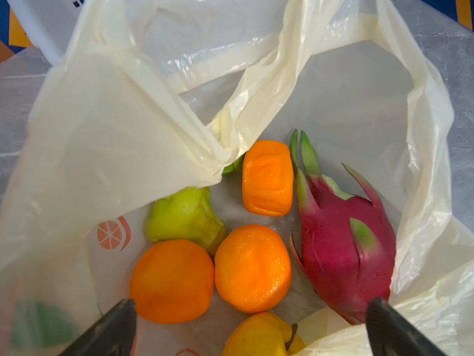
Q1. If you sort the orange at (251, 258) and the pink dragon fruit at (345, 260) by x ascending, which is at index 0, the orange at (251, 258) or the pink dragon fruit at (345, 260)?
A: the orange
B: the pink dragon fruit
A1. A

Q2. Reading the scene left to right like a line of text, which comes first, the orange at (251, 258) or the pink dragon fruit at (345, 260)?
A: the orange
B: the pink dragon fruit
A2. A

